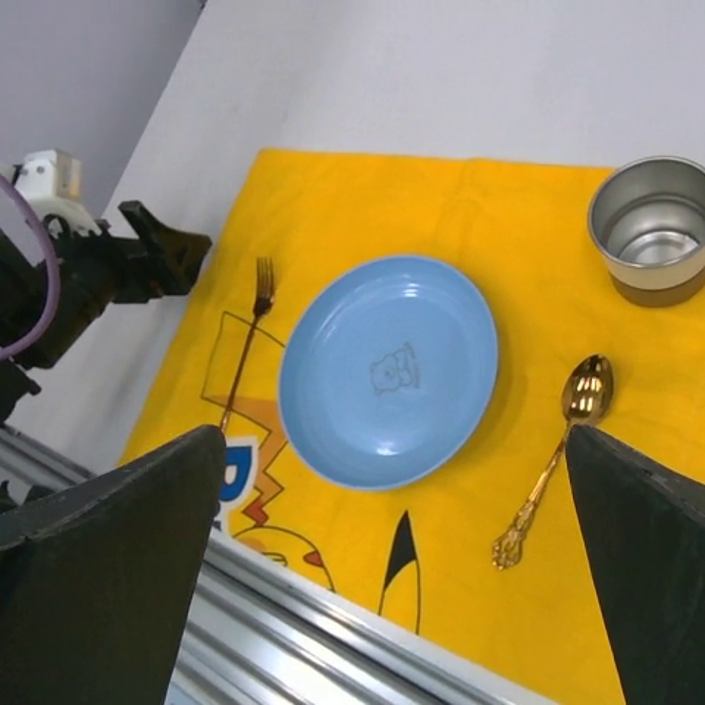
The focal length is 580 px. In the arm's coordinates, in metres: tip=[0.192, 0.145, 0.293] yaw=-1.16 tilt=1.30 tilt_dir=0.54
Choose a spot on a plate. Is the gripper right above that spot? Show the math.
Plate: at (387, 375)
Spot straight below the gripper: (581, 535)
Gap right in the image ≈ -0.143 m
Gap up in the image ≈ 0.137 m
Image right, in the arm's axes = (cos(yaw), sin(yaw)) = (cos(-1.16), sin(-1.16)) = (0.399, -0.917)
Image up, in the arm's axes = (-sin(yaw), cos(yaw)) = (0.917, 0.399)
Move = gap right · image right + gap up · image up = -0.143 · (0.399, -0.917) + 0.137 · (0.917, 0.399) = (0.069, 0.186) m
Goal = tip + move = (0.192, 0.145) + (0.069, 0.186) = (0.261, 0.331) m
Length of the move = √(0.069² + 0.186²) = 0.198 m
Lined up (within 0.02 m)? 0.198 ≥ 0.02, so no
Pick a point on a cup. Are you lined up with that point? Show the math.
Cup: at (654, 213)
Spot straight below the gripper: (581, 535)
Gap right in the image ≈ 0.081 m
Gap up in the image ≈ 0.205 m
Image right, in the arm's axes = (cos(yaw), sin(yaw)) = (cos(-1.16), sin(-1.16)) = (0.399, -0.917)
Image up, in the arm's axes = (-sin(yaw), cos(yaw)) = (0.917, 0.399)
Move = gap right · image right + gap up · image up = 0.081 · (0.399, -0.917) + 0.205 · (0.917, 0.399) = (0.220, 0.008) m
Goal = tip + move = (0.192, 0.145) + (0.220, 0.008) = (0.412, 0.153) m
Length of the move = √(0.220² + 0.008²) = 0.220 m
Lined up (within 0.02 m)? 0.220 ≥ 0.02, so no
